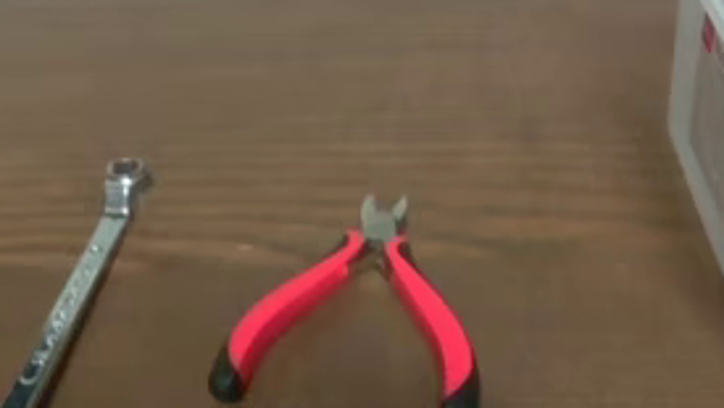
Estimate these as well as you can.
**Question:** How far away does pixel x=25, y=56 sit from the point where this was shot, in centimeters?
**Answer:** Pixel x=25, y=56 sits about 45.9 centimeters away.

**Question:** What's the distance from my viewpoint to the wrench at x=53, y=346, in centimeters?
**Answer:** Maybe 30.1 centimeters.

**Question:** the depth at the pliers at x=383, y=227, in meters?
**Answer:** 0.335 meters or so.

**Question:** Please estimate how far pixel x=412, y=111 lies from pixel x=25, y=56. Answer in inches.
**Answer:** They're about 8.6 inches apart.

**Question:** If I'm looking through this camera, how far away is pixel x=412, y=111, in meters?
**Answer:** 0.400 meters from the camera.

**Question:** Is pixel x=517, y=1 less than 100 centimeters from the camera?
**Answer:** Yep.

